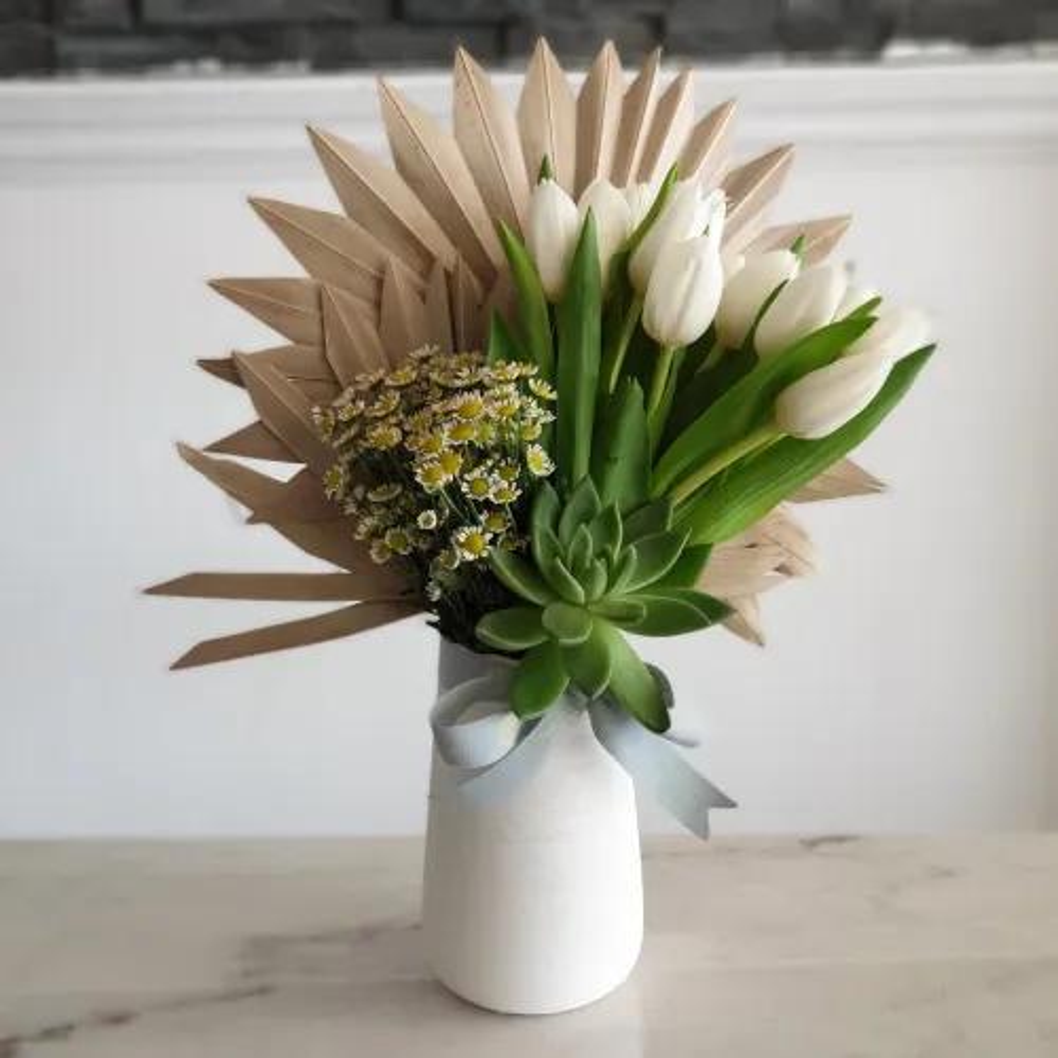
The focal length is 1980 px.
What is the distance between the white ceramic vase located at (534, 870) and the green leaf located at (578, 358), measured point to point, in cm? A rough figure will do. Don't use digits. twenty-six centimetres
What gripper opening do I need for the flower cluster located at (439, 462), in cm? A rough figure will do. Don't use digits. eleven centimetres
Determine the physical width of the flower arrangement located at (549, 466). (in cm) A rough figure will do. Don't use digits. thirty-four centimetres
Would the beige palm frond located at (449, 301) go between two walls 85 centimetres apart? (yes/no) yes
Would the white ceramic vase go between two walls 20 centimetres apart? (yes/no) yes
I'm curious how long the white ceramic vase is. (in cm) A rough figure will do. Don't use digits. eighteen centimetres
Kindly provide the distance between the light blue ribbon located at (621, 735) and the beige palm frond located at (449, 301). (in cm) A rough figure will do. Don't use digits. twenty-four centimetres
